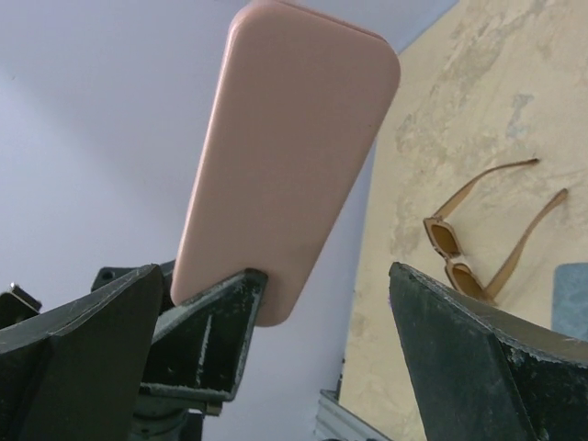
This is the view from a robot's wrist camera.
Out of the spot at column 489, row 18 and the spot at column 573, row 198, the one further from the camera is the spot at column 489, row 18.
